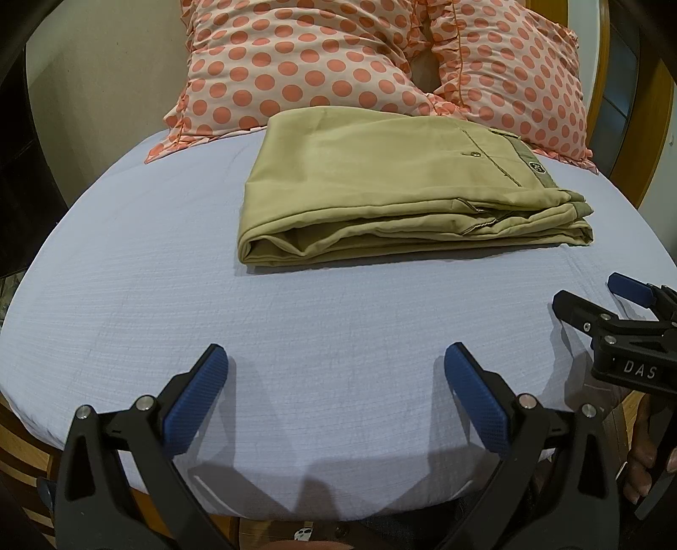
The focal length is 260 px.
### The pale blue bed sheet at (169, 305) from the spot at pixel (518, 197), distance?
9.7 inches.

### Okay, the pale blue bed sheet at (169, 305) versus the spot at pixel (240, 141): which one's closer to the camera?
The pale blue bed sheet at (169, 305).

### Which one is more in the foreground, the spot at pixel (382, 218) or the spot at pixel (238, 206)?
The spot at pixel (382, 218).

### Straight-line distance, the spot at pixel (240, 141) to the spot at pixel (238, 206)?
6.6 inches.

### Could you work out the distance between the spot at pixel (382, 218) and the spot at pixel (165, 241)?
6.3 inches.

